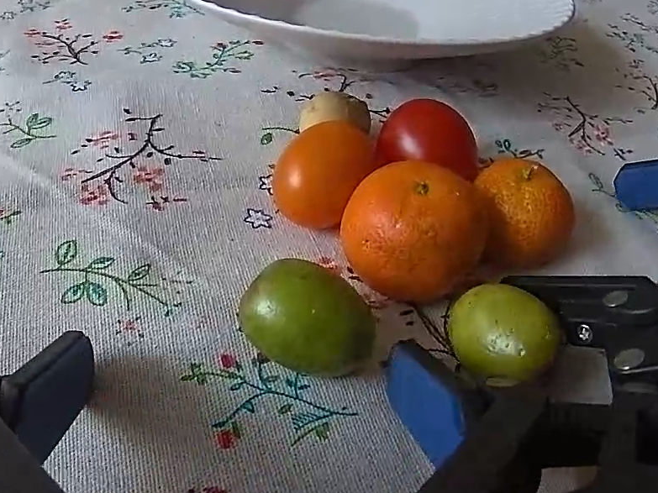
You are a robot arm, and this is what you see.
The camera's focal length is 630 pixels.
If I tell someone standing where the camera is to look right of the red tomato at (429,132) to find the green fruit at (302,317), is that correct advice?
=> No.
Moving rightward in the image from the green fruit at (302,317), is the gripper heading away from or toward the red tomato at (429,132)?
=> Toward.
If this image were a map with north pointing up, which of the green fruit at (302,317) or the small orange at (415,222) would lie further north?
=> The small orange.
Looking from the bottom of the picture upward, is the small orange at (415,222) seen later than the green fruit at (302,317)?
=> Yes.
